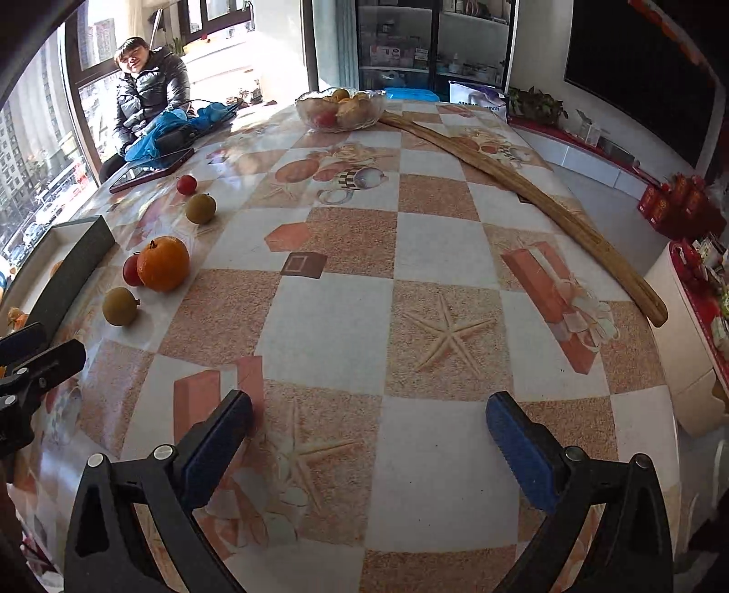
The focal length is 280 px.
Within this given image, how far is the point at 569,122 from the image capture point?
1.309 m

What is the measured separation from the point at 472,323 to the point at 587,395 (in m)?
0.077

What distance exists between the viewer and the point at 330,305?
144 millimetres

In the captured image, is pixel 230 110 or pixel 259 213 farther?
pixel 230 110

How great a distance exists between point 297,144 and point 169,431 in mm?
314

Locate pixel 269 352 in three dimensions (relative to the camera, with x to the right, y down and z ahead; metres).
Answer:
(-0.047, 0.019, 0.128)

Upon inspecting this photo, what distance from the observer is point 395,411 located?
4.40 inches

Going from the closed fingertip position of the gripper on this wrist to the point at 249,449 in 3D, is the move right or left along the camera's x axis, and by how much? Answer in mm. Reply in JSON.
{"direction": "left", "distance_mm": 51}

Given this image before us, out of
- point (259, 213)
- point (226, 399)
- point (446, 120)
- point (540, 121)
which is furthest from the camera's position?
point (540, 121)

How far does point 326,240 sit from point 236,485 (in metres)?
0.146

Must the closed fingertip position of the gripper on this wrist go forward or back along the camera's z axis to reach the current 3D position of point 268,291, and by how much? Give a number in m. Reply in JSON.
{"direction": "forward", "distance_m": 0.021}

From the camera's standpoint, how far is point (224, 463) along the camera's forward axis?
0.078 m

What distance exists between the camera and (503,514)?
82 mm

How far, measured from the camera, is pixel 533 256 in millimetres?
167

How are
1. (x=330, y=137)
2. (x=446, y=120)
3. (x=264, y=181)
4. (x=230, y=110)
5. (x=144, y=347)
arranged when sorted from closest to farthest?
(x=144, y=347) → (x=264, y=181) → (x=330, y=137) → (x=446, y=120) → (x=230, y=110)

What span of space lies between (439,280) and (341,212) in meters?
0.088

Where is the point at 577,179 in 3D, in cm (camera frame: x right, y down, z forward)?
(152.1, -96.1, 145.4)

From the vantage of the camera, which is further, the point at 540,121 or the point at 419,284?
the point at 540,121

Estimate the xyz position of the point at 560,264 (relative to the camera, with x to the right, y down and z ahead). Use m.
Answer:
(0.135, -0.033, 0.162)

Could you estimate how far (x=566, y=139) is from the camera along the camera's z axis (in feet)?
4.125

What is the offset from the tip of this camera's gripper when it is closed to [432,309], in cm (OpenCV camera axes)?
(3.2, -3.7, 1.3)

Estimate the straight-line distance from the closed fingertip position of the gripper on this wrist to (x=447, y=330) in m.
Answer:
0.047

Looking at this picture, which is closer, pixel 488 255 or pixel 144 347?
pixel 144 347

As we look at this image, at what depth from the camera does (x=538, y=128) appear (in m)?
1.288

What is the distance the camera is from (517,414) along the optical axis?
8.7 centimetres

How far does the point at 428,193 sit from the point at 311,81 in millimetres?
1420

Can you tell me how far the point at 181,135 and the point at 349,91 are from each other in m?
0.281
